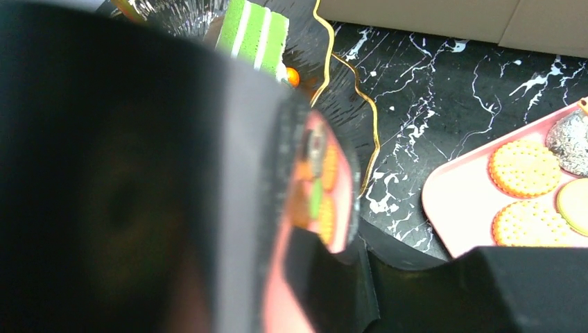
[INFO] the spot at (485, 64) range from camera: 29.6 centimeters
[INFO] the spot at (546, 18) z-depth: 24.6 centimeters
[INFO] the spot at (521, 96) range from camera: 27.6 centimeters
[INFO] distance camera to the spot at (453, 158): 27.1 centimeters
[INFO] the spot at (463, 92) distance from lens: 29.2 centimeters
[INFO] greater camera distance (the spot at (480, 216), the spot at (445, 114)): the spot at (445, 114)
